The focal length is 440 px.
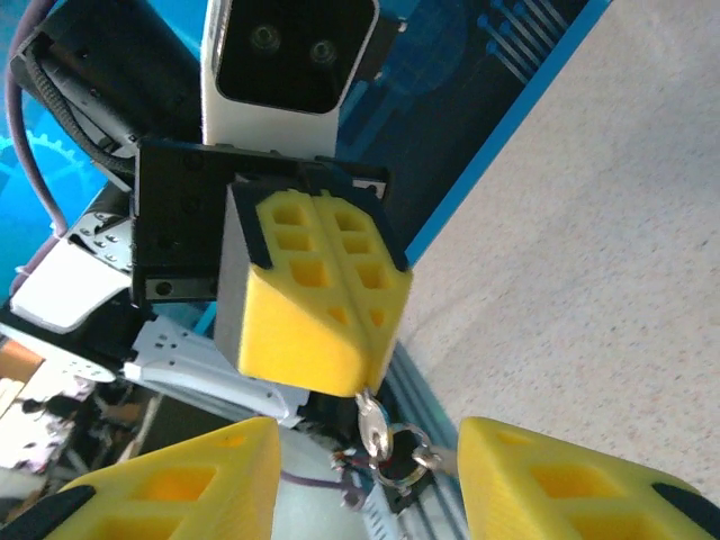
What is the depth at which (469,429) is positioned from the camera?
0.09 metres

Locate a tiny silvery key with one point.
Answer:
[372,422]

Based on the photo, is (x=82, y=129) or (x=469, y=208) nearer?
(x=82, y=129)

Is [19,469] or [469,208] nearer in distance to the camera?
[469,208]

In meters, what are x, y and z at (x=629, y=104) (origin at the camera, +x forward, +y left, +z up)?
(0.541, -0.332, 0.212)

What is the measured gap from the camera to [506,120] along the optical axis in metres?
0.78

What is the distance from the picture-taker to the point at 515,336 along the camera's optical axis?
503mm

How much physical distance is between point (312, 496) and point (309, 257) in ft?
2.14

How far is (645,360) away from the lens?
1.225ft

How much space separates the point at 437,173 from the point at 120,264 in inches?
24.35

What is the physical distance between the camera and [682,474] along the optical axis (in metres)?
0.31

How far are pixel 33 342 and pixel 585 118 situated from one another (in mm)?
693

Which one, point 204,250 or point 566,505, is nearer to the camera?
point 566,505

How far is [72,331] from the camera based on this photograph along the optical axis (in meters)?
0.41

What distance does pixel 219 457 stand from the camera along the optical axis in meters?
0.07

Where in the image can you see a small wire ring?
(412, 449)

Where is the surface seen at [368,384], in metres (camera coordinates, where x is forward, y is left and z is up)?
(0.111, -0.002, -0.028)

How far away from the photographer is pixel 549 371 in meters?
0.45
